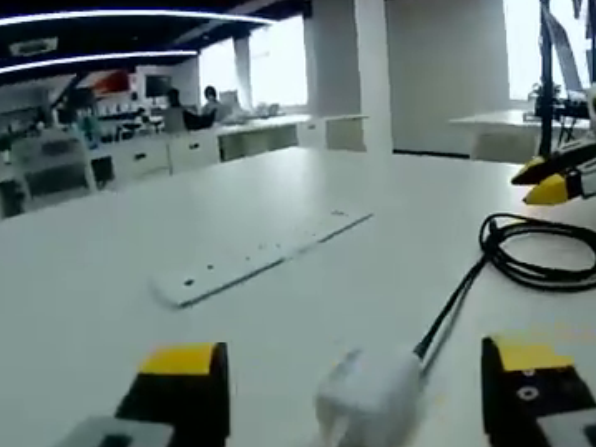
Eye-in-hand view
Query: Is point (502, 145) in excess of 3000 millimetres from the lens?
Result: no
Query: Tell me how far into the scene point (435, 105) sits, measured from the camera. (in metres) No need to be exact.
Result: 4.79
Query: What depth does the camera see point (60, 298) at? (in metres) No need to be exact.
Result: 0.30
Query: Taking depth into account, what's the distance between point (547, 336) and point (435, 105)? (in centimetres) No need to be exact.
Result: 531
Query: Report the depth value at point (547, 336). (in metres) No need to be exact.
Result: 0.19
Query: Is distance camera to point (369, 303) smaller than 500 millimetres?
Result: yes
